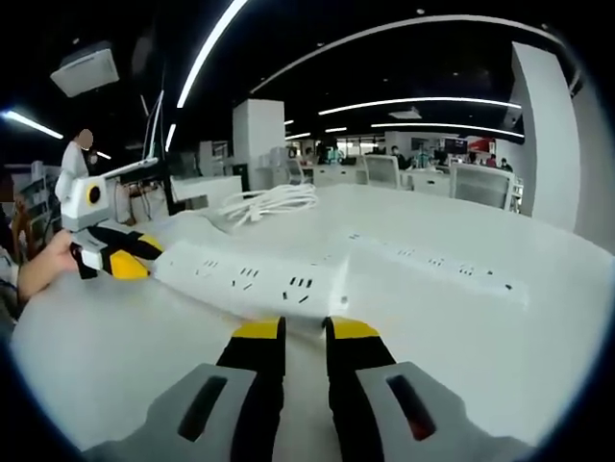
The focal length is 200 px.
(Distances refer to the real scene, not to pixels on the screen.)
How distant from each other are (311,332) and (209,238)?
28.0cm

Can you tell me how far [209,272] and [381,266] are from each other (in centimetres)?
19.2

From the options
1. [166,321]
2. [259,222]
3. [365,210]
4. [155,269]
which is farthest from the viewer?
[365,210]

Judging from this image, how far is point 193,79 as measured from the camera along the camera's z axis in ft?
7.91

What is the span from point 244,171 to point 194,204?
114.51 inches

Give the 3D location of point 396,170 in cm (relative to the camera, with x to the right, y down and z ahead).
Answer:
(97.4, -63.2, 199.4)

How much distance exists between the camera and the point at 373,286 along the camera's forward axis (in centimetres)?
19.8

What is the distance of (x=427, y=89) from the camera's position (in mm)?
2942

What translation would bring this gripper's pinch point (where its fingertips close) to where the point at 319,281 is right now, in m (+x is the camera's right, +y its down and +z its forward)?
(-0.002, -0.017, 0.016)

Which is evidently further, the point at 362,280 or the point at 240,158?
the point at 240,158

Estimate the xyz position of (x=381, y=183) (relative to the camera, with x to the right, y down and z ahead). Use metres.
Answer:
(0.851, -0.523, 2.181)

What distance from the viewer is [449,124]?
3599 mm

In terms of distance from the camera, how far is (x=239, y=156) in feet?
15.23

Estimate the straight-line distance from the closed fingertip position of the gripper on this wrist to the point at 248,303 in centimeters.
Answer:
6.0

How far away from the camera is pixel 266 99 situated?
430.9cm

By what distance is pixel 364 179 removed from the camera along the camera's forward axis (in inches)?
97.53

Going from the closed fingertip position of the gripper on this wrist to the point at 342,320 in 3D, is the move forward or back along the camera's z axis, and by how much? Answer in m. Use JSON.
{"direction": "back", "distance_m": 0.025}

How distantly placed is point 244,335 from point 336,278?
0.264 feet

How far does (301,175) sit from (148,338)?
10.951 feet

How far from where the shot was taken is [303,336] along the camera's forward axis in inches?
5.40

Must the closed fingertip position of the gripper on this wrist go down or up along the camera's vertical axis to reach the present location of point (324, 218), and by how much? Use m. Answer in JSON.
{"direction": "up", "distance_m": 0.078}

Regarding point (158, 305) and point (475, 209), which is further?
point (475, 209)

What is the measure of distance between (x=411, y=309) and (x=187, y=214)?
580 mm

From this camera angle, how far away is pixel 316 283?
0.14 metres

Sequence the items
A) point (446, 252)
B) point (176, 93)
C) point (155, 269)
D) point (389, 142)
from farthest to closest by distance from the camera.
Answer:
point (389, 142) → point (176, 93) → point (446, 252) → point (155, 269)

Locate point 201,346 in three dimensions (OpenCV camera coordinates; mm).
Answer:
(-81, 91, 121)

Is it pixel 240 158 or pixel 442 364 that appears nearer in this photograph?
pixel 442 364
